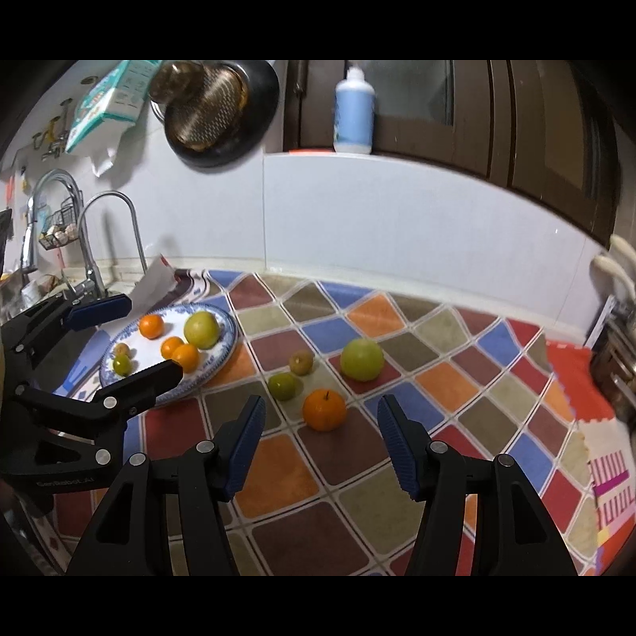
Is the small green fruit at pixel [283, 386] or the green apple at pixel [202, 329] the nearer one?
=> The small green fruit.
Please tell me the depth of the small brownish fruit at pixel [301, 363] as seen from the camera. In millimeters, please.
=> About 272 millimeters.
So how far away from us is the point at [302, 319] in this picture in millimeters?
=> About 375 millimeters.
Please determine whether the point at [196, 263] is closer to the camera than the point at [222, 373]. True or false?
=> False.
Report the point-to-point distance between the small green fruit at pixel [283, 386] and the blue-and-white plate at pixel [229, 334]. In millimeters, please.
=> About 125 millimeters.
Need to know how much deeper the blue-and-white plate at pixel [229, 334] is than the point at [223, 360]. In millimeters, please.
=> About 42 millimeters.
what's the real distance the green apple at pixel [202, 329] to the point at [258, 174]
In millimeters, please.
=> About 258 millimeters.
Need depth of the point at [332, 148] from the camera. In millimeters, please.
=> About 330 millimeters.
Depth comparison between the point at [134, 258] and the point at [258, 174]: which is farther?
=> The point at [134, 258].
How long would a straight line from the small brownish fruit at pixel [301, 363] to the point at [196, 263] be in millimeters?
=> About 340 millimeters.
